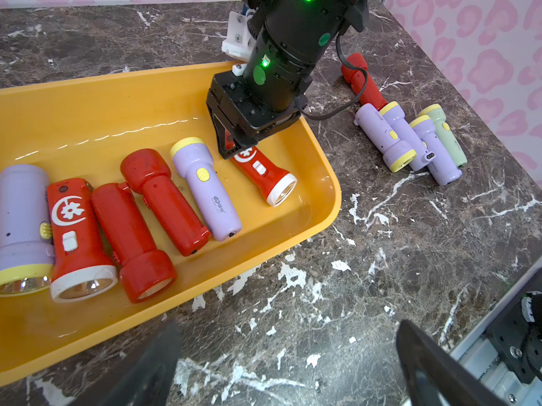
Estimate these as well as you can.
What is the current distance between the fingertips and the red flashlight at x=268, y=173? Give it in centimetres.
Approximately 21.4 centimetres

